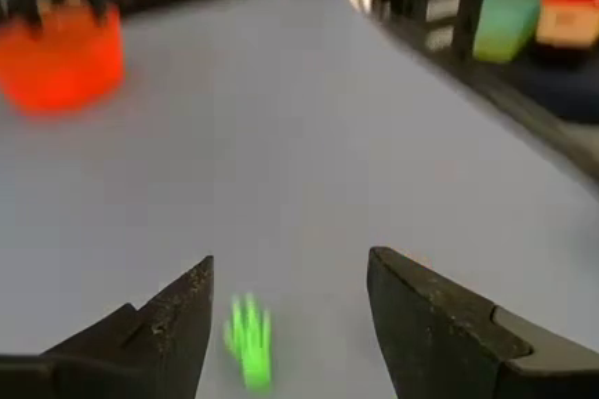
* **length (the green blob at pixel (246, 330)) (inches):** 1.5
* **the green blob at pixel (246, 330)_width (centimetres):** 1.8
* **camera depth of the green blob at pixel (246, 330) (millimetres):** 182
